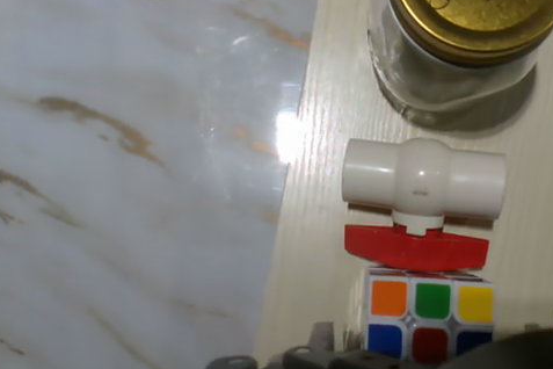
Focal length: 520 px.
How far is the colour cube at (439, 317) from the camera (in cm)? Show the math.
True size ≈ 5.4 cm
Opposite edges: (367, 314), (493, 320)
Size in pixels = √((493 - 367)² + (320 - 314)²) = 126 px
Depth = focal length × true size / size in pixels = 520 × 5.4 / 126 = 22.3 cm
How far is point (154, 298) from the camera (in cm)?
40.5
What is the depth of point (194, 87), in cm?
41.5
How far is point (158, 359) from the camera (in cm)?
40.2
